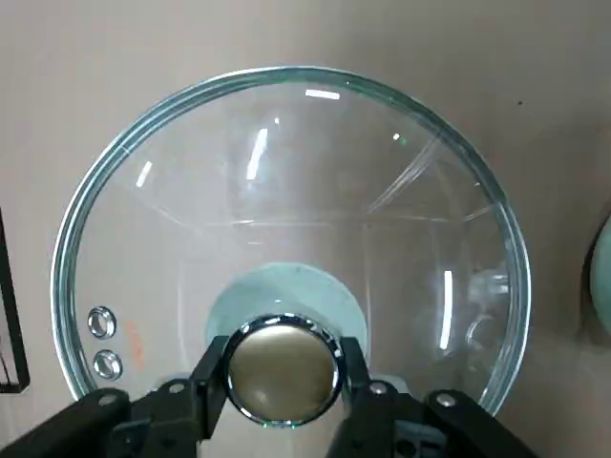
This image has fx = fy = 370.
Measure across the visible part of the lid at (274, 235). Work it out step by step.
True size ≈ 22.0 cm
Edge pixels: (61, 227), (523, 245)
Size in the image = sqrt((523 - 61)^2 + (245 - 227)^2) = 462 px
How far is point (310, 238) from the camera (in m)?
0.349
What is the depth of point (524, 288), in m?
0.174
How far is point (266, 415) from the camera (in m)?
0.131
